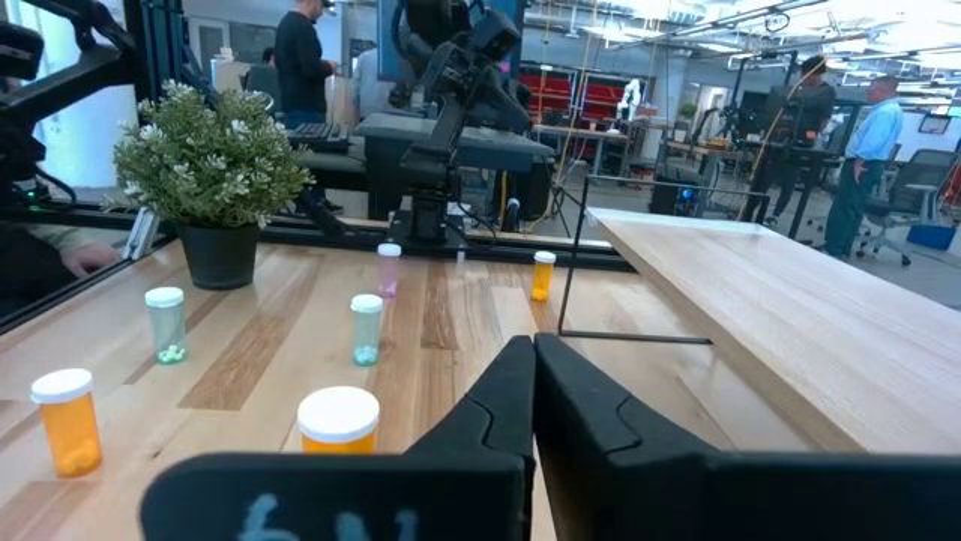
If the gripper moves 300 mm in the direction it points, is it still short of the small orange bottle seen at <62, 389>, or not? Reply YES or NO.
Answer: NO
how much do i slide the jaws over and up or down so they're lined up on the white cap seen at <338, 412>
Answer in a sentence.
Answer: Before approaching the white cap seen at <338, 412>, the arm must first move 94 mm to the left and 112 mm down.
How far does the TCP still need to travel forward to reach the level of the white cap seen at <338, 412>? Answer in a sentence.
Answer: Moving straight along its axis, the tool tip reaches the level of the white cap seen at <338, 412> after 132 mm.
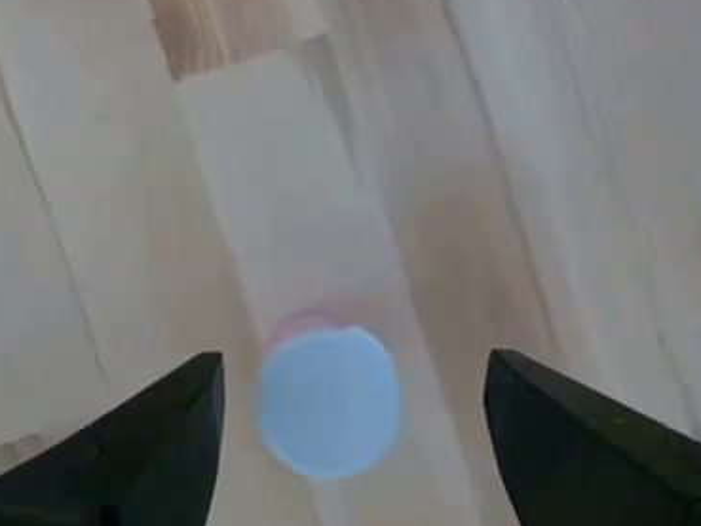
how much do i slide the jaws over and up or down so they're lined up on the small bottle
Answer in a sentence.
Answer: Before approaching the small bottle, the arm must first move 6 mm to the left and 5 mm down.
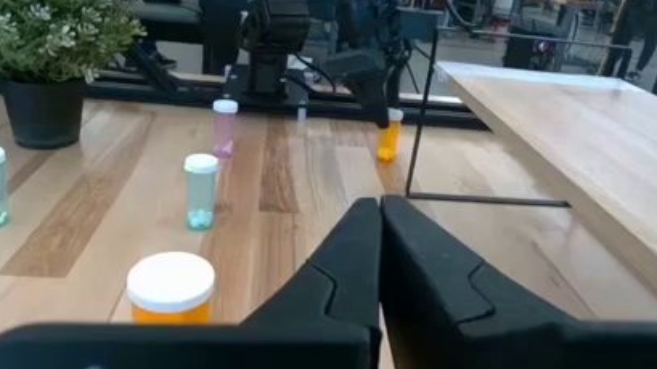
how much do i slide the jaws over and up or down so they're lined up on the small orange bottle seen at <171, 279>
Answer in a sentence.
Answer: Before approaching the small orange bottle seen at <171, 279>, the arm must first move 95 mm to the left and 112 mm down.
